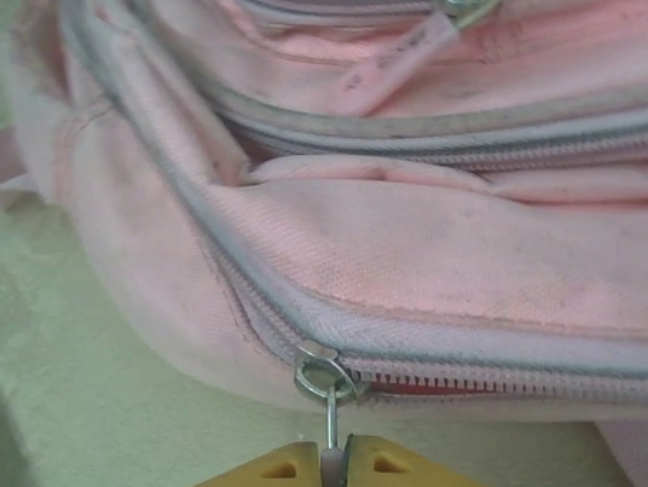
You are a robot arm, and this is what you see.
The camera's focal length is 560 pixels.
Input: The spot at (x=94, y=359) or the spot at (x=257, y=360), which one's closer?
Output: spot at (x=257, y=360)
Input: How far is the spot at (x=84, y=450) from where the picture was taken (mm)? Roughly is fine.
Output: 180
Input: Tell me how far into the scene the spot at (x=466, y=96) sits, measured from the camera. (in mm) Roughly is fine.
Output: 116
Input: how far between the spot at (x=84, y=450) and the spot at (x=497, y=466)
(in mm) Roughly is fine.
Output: 129
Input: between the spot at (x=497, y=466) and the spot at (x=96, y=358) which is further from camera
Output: spot at (x=96, y=358)
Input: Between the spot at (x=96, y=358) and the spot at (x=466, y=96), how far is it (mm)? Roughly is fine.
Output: 155
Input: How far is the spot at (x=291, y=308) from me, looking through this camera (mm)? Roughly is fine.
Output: 98
